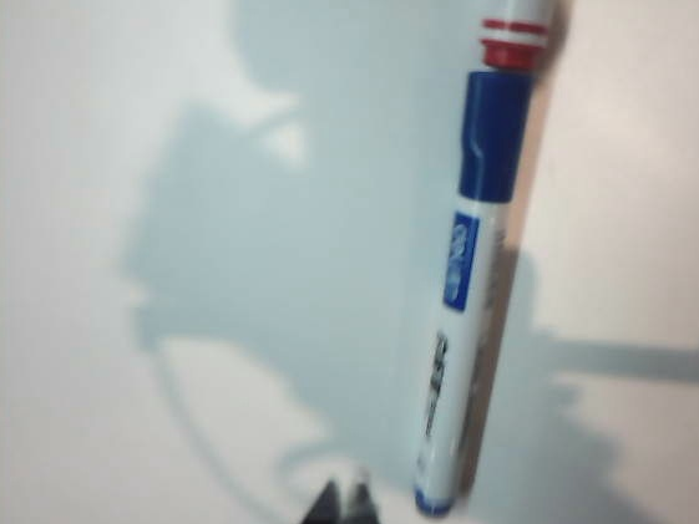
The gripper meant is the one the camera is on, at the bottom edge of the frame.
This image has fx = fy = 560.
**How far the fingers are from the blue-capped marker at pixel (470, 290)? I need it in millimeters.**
It measures 76mm.

